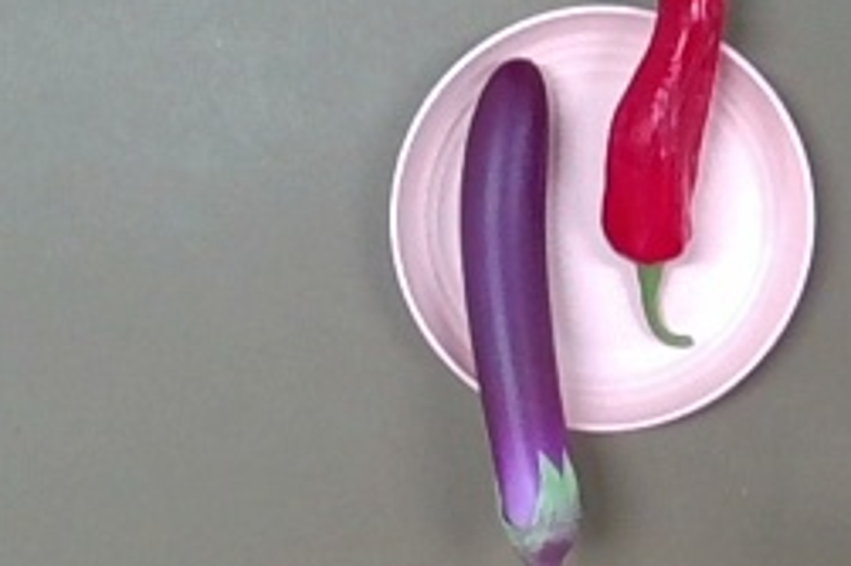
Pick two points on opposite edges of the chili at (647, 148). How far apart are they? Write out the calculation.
True size ≈ 4.3 cm
Edges: (607, 144), (701, 154)
Size in pixels = √((701 - 607)² + (154 - 144)²) = 95 px
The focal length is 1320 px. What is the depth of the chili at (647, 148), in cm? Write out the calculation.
Distance = focal length · true size / size in pixels = 1320 · 4.3 / 95 = 59.7 cm
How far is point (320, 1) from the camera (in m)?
0.636
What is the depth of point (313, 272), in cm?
65.3
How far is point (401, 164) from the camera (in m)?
0.619
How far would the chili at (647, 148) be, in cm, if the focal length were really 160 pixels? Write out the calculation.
Distance = focal length · true size / size in pixels = 160 · 4.3 / 95 = 7.2 cm
